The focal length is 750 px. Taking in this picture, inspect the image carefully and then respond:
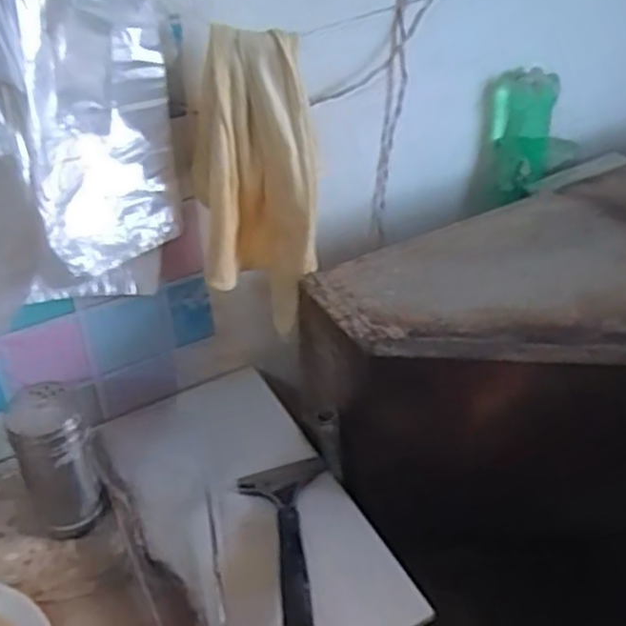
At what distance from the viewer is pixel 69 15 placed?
0.644m

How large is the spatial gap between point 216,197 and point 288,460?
0.339 meters

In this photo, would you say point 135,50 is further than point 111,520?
No

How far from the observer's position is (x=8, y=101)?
24.08 inches

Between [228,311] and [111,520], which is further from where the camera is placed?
[228,311]

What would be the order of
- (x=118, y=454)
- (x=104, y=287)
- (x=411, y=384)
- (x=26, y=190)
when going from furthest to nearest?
(x=118, y=454) → (x=104, y=287) → (x=411, y=384) → (x=26, y=190)

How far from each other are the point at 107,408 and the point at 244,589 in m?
0.315

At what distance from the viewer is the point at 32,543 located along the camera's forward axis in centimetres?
82.1

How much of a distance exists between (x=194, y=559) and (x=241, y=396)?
0.248 meters

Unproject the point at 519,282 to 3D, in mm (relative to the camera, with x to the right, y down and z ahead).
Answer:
(214, -32, 781)

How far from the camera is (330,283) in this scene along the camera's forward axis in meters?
0.811

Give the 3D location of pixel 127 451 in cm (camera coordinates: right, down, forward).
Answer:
(-22.8, 16.9, 92.1)

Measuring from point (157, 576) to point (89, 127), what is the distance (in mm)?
461

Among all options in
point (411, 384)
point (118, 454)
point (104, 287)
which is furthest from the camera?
point (118, 454)

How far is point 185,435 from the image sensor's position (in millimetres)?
952

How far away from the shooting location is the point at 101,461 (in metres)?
0.898

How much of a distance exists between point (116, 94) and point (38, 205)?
0.136 m

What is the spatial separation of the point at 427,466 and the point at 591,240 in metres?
0.316

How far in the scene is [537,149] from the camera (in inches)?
40.45

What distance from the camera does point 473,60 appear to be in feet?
3.028

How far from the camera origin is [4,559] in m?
0.805

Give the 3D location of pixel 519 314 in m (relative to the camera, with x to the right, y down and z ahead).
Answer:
(0.206, 0.001, 0.750)

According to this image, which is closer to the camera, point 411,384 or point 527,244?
point 411,384
